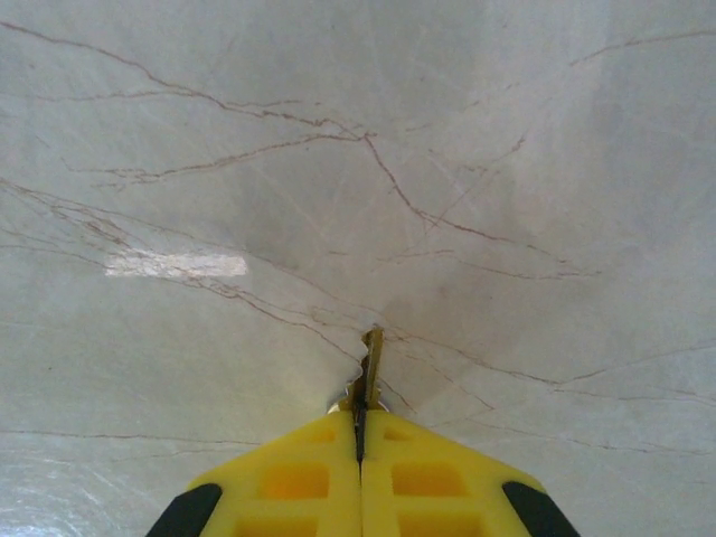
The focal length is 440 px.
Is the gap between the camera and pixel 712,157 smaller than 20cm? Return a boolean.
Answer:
True
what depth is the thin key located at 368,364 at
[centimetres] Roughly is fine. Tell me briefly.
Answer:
The range from the camera to the thin key located at 368,364 is 9cm.
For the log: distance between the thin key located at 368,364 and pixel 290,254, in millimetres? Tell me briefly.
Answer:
Pixel 290,254 lies at a distance from the thin key located at 368,364 of about 28mm.
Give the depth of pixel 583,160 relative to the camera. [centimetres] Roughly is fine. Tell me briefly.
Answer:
In this image, the depth of pixel 583,160 is roughly 7cm.
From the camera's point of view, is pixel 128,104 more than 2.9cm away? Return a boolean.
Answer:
True
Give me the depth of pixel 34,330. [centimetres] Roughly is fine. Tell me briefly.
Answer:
Pixel 34,330 lies at roughly 9cm from the camera.
